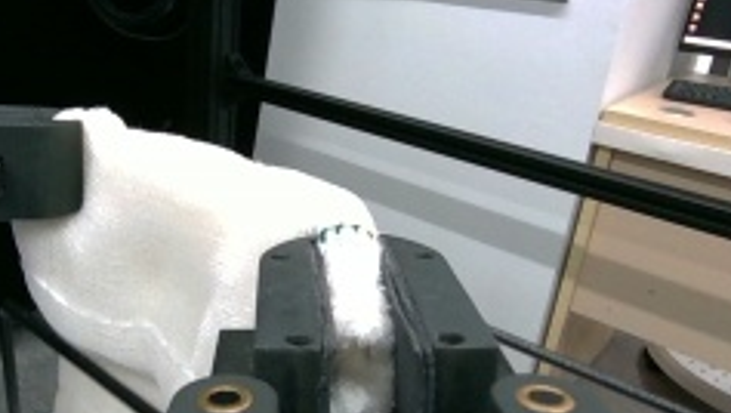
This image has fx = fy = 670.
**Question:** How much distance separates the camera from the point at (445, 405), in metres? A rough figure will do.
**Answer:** 0.08 m

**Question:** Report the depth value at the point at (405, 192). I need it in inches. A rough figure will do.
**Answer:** 61 in

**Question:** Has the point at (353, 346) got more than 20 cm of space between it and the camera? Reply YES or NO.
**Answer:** NO

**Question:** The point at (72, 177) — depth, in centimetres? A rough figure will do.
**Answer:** 15 cm

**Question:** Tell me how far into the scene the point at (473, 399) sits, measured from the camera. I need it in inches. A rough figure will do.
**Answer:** 3 in

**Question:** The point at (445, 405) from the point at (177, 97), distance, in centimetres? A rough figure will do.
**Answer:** 158 cm

